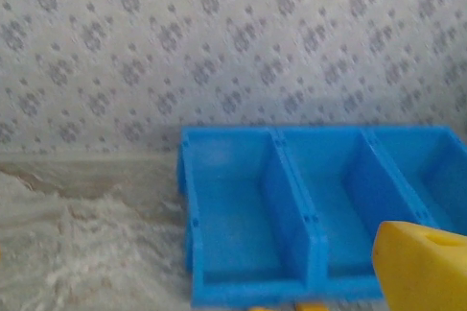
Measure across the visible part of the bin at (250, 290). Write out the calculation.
Real size ≈ 25.4 cm
Opposite edges: (329, 127), (330, 300)
Size in the image = √((330 - 329)² + (300 - 127)²) = 173 px
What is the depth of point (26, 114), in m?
0.648
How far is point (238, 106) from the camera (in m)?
0.679
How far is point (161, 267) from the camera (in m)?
0.527
